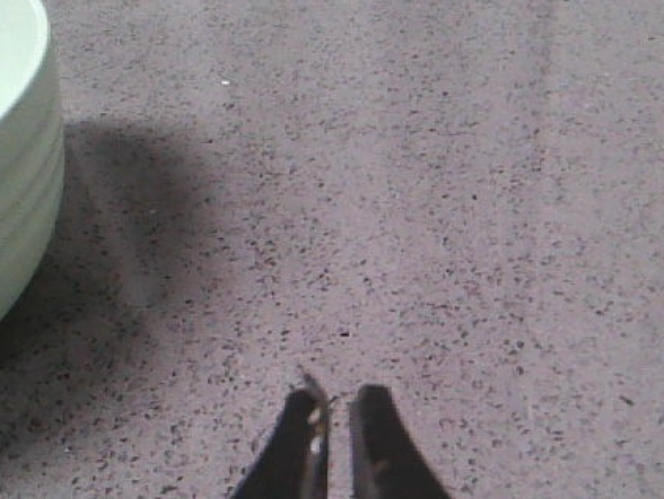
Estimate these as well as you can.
<question>camera to the point at column 230, row 375 distance pls
Use m.</question>
<answer>0.252m</answer>
<question>From where this photo was taken, how far away is the point at column 43, row 395, in m?</question>
<answer>0.253m</answer>
<question>Which is the closer of the two, the point at column 115, row 24 or the point at column 350, row 159?</question>
<answer>the point at column 350, row 159</answer>
<question>I'm trying to figure out if the point at column 96, row 195 or the point at column 13, row 134 is closer to the camera. Which?</question>
<answer>the point at column 13, row 134</answer>
<question>What is the distance between the point at column 115, row 24 and the point at column 225, row 233, measured point to point, in m?</question>
<answer>0.215m</answer>
<question>Could you tell me how far apart the point at column 350, row 159 and the point at column 13, row 134 really are, in m?</question>
<answer>0.160m</answer>
